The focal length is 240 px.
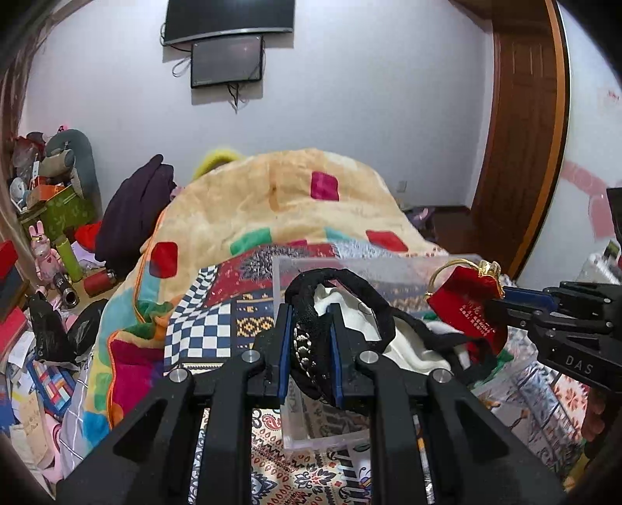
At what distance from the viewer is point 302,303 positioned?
11.4 centimetres

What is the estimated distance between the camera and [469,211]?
194.7 cm

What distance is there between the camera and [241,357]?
0.247 feet

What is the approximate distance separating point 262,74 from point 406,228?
1.15m

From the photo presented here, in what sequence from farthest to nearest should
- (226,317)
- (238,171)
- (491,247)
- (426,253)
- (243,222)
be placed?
(491,247), (238,171), (243,222), (426,253), (226,317)

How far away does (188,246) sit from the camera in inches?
19.70

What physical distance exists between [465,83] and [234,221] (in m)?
2.05

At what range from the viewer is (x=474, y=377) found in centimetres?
10.7

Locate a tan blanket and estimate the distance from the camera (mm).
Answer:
[280, 194], 613 mm

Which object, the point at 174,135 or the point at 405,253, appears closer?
the point at 405,253

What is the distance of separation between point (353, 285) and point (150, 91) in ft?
5.05

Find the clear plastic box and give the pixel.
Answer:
(306, 267)

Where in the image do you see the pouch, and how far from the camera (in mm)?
[466,306], 153 mm

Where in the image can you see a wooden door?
(521, 147)

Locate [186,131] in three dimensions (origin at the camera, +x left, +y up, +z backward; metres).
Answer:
(0.724, 0.692, -1.127)

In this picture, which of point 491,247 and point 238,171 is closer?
point 238,171

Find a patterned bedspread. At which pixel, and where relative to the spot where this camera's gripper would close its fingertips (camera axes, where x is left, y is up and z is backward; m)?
[218,330], offset (0.096, -0.048, -0.094)

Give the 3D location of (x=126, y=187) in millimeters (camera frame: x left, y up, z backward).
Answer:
(615, 210, -600)

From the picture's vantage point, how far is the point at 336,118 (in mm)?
1312

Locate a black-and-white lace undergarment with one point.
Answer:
(404, 342)

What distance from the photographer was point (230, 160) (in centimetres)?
128.3

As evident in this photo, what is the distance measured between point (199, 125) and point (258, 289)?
1.28 metres

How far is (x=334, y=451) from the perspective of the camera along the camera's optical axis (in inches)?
5.27
